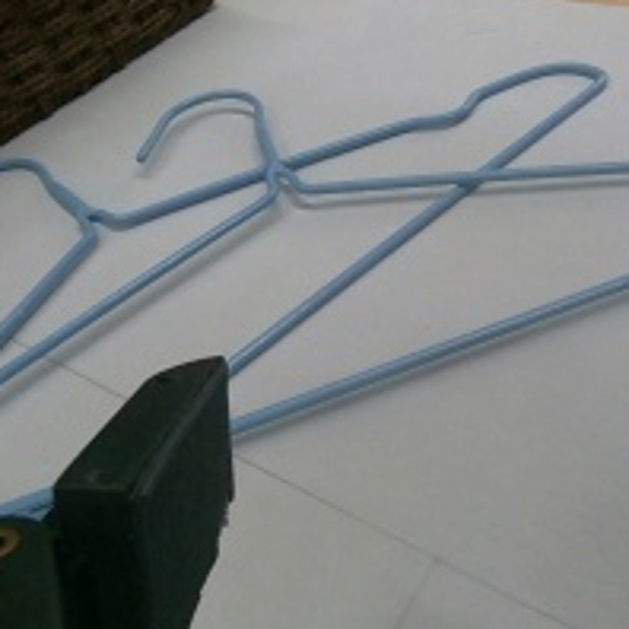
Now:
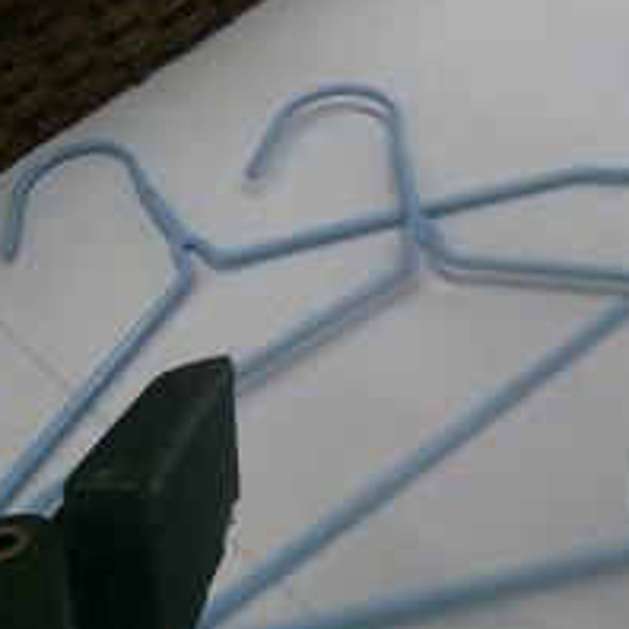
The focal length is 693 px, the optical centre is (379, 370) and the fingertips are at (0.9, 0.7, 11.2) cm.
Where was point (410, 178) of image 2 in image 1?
[272, 145]
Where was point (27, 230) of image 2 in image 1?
out of view
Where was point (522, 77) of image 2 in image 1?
[360, 72]
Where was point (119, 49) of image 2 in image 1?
[25, 88]
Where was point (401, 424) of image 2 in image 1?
[271, 304]
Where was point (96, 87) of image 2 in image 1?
[8, 120]
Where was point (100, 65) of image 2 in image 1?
[9, 101]
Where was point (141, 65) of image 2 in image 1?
[46, 102]
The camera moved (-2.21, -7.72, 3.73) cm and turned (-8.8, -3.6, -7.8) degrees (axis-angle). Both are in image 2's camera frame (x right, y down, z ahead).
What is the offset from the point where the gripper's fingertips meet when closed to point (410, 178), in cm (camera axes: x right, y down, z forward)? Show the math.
Same point in image 1: (272, 145)
Lens distortion: small
Without the rotation = (272, 145) rotated by (8.8, 3.6, 7.8) degrees = (351, 12)
Shift in y = 12 - 178 = -166 px
Pixels from centre = 12 - 370 = -358 px
Depth = (focal length * move down - pixels from centre * move ahead) / shift = (693 * (-7.72) - (-358) * 3.73) / (-166) = (-5349.96 - (-1335.34)) / (-166) = -4014.62 / (-166) = 24.2 cm
Right of the camera = (x - centre x) * depth / focal length = (410 - 379) * 24.2 / 693 = 1.1 cm
Down from the camera = (y - centre y) * depth / focal length = (178 - 370) * 24.2 / 693 = -6.7 cm
From the fingertips = (right, down, depth) - fingertips = (1.1, -6.7, 24.2) - (0.9, 0.7, 11.2) = (0.2, -7.4, 13.0) cm
Is that point where the fingertips would close? no
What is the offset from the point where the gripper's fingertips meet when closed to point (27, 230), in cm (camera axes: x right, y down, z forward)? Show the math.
Same point in image 1: out of view, so can't triangulate
Depth ~ 25.4 cm
Right of the camera = (x - centre x) * depth / focal length = (27 - 379) * 25.4 / 693 = -12.9 cm
Down from the camera = (y - centre y) * depth / focal length = (230 - 370) * 25.4 / 693 = -5.1 cm
From the fingertips = (right, down, depth) - fingertips = (-12.9, -5.1, 25.4) - (0.9, 0.7, 11.2) = (-13.8, -5.8, 14.2) cm
Is that point where the fingertips would close? no
